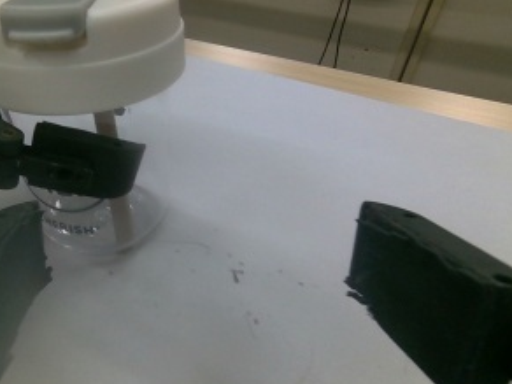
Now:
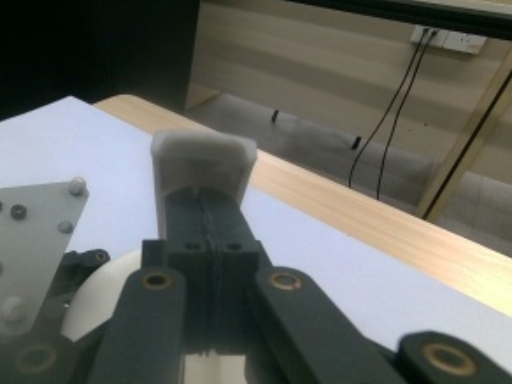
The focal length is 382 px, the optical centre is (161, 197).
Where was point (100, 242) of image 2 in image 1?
hidden
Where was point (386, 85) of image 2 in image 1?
[325, 13]
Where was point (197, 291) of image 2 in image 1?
moved
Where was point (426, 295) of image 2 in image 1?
[344, 104]
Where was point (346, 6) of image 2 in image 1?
out of view
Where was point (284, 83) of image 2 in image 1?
[230, 27]
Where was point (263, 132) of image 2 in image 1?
hidden
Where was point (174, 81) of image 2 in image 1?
hidden
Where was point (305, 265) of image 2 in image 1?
[235, 97]
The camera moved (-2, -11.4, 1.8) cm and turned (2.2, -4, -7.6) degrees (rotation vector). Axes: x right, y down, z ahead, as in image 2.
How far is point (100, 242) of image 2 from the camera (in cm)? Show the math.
In image 1: hidden, so can't triangulate
Depth by eye: about 31.0 cm
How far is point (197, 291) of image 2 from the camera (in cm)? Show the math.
In image 1: it moved, so can't triangulate
Depth by eye: about 8.2 cm
